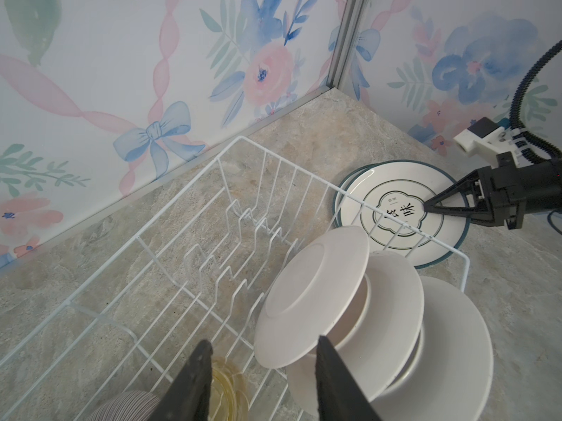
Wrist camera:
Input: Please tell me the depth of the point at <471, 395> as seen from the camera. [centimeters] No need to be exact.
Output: 17 centimeters
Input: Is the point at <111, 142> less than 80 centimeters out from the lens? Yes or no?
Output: yes
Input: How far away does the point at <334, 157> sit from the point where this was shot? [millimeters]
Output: 517 millimeters
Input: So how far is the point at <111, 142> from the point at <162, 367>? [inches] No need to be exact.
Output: 13 inches
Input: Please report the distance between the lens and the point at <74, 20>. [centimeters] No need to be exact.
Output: 25 centimeters
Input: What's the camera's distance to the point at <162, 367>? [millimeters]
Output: 286 millimeters
